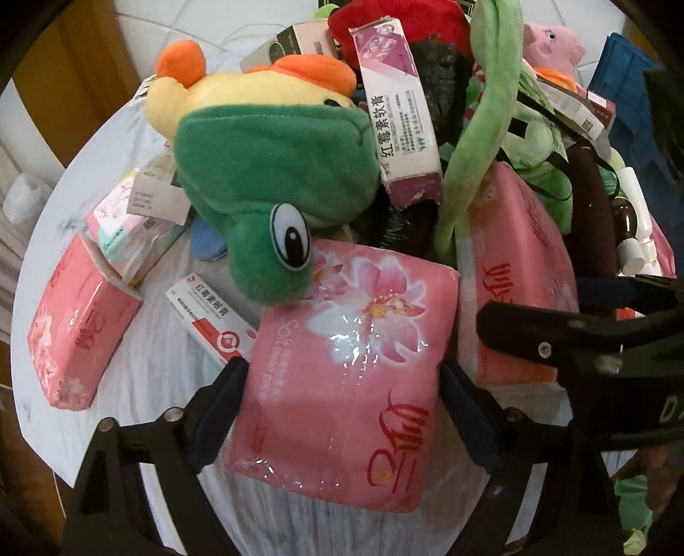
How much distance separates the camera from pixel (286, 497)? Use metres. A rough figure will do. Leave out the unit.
0.13
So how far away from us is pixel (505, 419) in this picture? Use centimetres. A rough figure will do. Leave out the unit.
7
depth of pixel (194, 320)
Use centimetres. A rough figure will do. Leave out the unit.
17
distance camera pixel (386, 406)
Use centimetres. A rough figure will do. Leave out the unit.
10
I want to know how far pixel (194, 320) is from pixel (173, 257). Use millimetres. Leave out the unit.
69
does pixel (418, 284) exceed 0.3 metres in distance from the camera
No.
